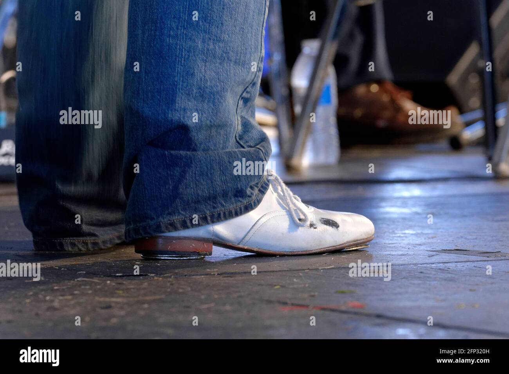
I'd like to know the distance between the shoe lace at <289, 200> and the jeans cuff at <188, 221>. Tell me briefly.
Straight line: 15 centimetres.
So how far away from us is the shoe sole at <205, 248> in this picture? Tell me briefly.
Close to 132 centimetres.
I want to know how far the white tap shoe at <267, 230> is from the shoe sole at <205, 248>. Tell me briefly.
Roughly 8 centimetres in a straight line.
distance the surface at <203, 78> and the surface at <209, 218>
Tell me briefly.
I get 17 centimetres.
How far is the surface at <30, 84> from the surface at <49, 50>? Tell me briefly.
About 5 centimetres apart.
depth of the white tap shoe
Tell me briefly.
Roughly 133 centimetres.
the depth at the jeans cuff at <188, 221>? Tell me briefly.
The jeans cuff at <188, 221> sits about 129 centimetres away.
